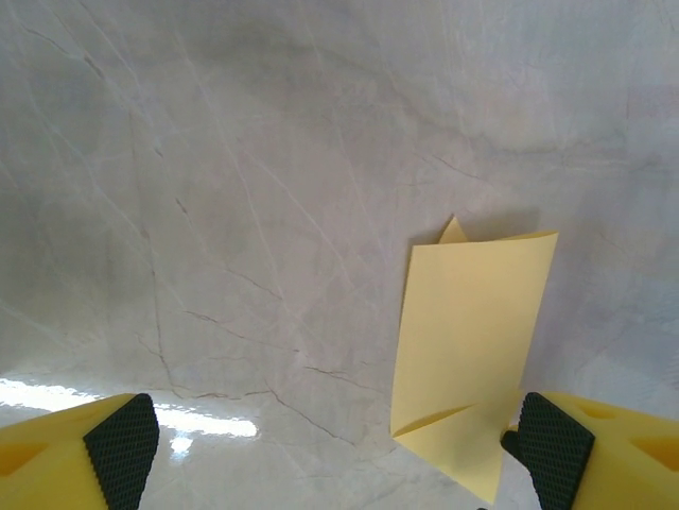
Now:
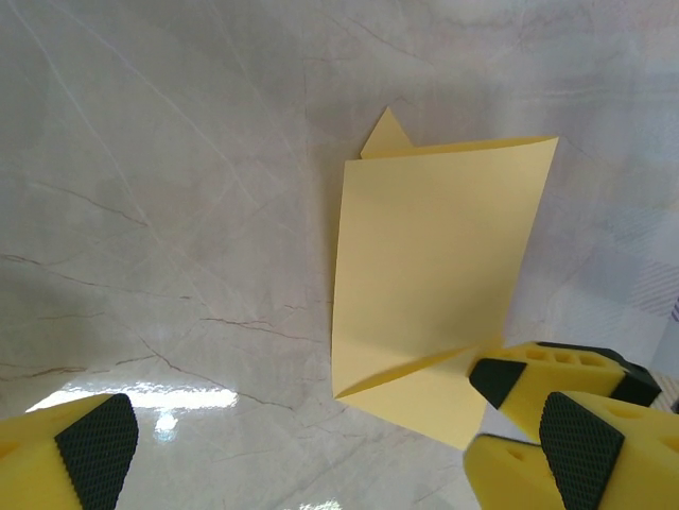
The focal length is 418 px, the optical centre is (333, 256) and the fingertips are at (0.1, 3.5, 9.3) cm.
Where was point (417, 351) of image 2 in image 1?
[456, 400]
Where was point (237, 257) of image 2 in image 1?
[334, 323]
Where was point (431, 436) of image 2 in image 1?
[462, 483]
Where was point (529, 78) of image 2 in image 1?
[569, 189]
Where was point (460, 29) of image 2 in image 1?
[514, 155]
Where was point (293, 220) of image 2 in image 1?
[375, 298]
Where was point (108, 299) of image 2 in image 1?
[249, 348]
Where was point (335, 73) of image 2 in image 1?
[419, 193]
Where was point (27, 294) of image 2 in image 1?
[205, 342]
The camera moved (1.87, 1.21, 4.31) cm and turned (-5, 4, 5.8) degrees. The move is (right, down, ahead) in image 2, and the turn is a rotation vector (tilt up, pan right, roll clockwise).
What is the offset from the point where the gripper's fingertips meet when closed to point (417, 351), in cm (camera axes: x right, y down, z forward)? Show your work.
Same point in image 1: (456, 400)
Lens distortion: too large to triangulate
Depth ≈ 18.0 cm
Right of the camera = (x - centre x) * depth / focal length = (417 - 333) * 18.0 / 418 = 3.6 cm
Down from the camera = (y - centre y) * depth / focal length = (351 - 256) * 18.0 / 418 = 4.1 cm
From the fingertips = (right, down, depth) - fingertips = (3.6, 4.1, 18.0) - (0.1, 3.5, 9.3) = (3.5, 0.6, 8.7) cm
Between the fingers? no
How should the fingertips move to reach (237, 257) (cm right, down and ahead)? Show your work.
Same point in image 1: (334, 323)
Lens distortion: small
With the camera's turn undone = (334, 323) rotated by (5, -4, -5.8) degrees = (310, 287)
Disparity in x = 310 - 237 = 73 px
Pixels from centre = 310 - 333 = -23 px
Depth = (focal length * move right - pixels from centre * move ahead) / disparity = (418 * 1.87 - (-23) * 4.31) / 73 = (781.66 - (-99.13)) / 73 = 880.79 / 73 = 12.1 cm
Right of the camera = (x - centre x) * depth / focal length = (237 - 333) * 12.1 / 418 = -2.8 cm
Down from the camera = (y - centre y) * depth / focal length = (257 - 256) * 12.1 / 418 = 0.0 cm
From the fingertips = (right, down, depth) - fingertips = (-2.8, 0.0, 12.1) - (0.1, 3.5, 9.3) = (-2.9, -3.5, 2.8) cm
Between the fingers? no
